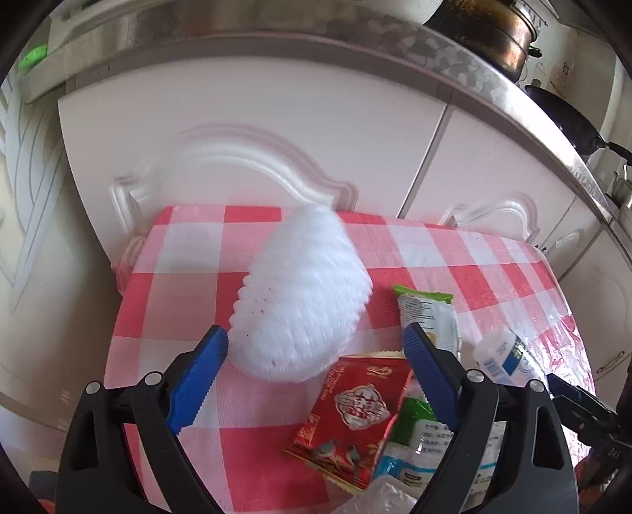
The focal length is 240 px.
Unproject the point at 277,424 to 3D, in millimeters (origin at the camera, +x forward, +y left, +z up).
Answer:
(117, 24, -95)

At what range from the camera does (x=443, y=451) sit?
8.4 centimetres

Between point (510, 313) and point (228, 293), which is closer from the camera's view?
point (228, 293)

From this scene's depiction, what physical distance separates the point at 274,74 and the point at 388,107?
101 mm

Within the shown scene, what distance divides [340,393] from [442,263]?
0.598 ft

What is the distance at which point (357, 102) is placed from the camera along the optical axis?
171 millimetres

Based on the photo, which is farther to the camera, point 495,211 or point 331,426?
point 495,211

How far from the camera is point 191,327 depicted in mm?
145

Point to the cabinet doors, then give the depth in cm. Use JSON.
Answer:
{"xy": [253, 118], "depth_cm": 17.3}

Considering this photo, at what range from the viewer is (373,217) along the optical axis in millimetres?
261

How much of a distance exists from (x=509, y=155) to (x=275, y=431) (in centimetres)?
36.2

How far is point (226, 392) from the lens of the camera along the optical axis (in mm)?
123

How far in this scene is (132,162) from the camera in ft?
0.571

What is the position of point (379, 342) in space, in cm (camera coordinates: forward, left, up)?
(16.5, -4.5, -5.8)

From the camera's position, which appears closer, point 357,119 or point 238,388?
point 238,388

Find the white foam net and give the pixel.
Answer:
(302, 294)

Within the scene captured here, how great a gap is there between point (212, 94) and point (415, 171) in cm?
20.9

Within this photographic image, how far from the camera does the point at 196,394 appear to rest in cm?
7.3

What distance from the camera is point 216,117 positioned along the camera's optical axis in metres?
0.165
